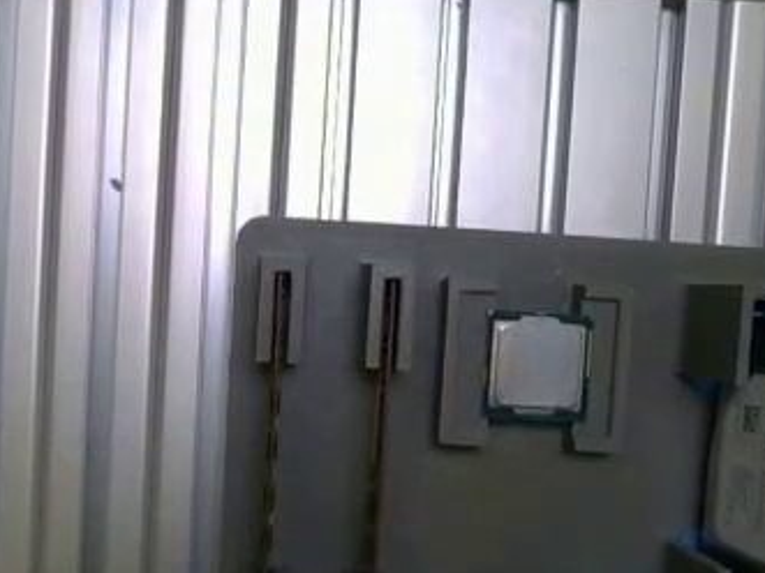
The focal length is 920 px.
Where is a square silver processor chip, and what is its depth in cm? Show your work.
Pixel: (541, 350)
Edge pixels: (539, 315), (539, 419)
Size in pixels = 419 - 315 = 104 px
Actual size: about 3.6 cm
Depth = focal length * actual size / size in pixels = 920 * 3.6 / 104 = 31.8 cm
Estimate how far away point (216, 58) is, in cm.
32.0
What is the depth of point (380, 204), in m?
0.324
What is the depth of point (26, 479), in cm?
32.7
